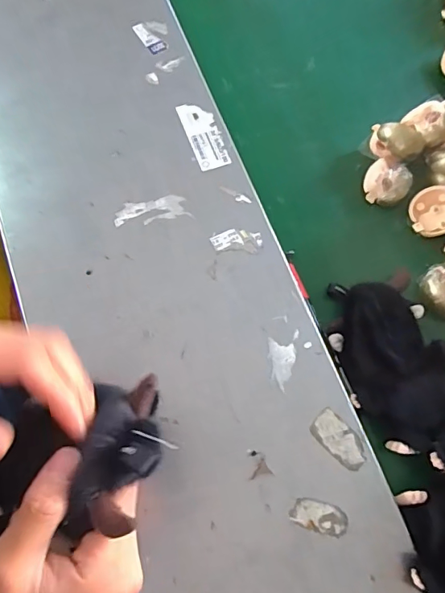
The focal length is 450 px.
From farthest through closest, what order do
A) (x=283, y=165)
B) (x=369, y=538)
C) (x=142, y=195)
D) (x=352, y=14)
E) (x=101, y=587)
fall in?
(x=352, y=14), (x=283, y=165), (x=142, y=195), (x=369, y=538), (x=101, y=587)

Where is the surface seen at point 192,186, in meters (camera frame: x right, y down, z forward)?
(-0.031, -0.107, 0.436)

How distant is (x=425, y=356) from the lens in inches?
15.84

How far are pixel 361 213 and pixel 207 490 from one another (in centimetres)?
31.2

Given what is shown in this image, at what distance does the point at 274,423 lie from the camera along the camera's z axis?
1.240ft

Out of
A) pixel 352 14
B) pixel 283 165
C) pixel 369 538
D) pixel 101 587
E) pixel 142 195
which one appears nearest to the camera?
pixel 101 587

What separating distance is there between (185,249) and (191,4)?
1.069ft

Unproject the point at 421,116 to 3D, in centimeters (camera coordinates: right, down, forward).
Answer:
(19.6, -18.1, 48.1)

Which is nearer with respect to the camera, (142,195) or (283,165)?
(142,195)

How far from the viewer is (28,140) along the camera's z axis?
16.85 inches

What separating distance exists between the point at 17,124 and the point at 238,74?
254mm

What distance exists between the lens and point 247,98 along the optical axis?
520 mm

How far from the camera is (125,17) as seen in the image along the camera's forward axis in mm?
492

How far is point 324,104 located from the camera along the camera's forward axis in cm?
52.3

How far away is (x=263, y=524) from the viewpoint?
1.148 feet

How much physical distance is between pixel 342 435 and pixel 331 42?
442mm

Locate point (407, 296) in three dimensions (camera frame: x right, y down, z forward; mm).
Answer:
(168, 0, 440)

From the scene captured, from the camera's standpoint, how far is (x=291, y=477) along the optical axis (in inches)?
14.43

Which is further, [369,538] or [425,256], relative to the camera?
[425,256]

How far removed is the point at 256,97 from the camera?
522 millimetres

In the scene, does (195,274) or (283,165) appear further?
(283,165)

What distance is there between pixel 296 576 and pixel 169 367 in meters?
0.183

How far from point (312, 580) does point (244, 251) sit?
26.9cm
